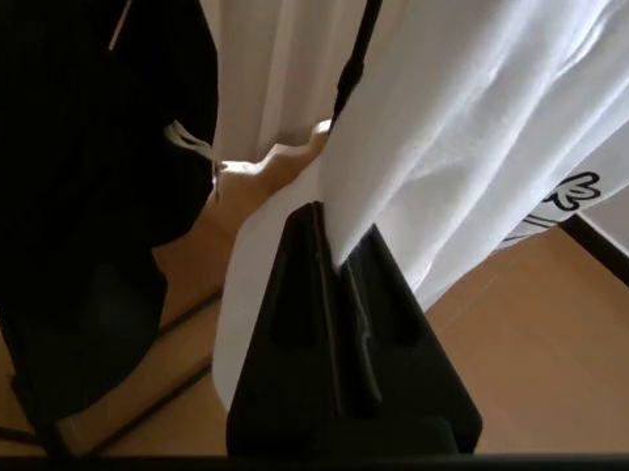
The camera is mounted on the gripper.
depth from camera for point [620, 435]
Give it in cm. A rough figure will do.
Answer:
About 121 cm from the camera.
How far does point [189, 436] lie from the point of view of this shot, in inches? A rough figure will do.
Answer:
Around 42 in.
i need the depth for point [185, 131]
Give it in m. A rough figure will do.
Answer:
0.44 m from the camera.
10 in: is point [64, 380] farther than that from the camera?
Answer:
yes
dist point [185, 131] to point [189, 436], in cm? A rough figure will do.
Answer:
Around 89 cm, point to point.
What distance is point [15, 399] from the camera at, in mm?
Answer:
Depth: 991 mm.
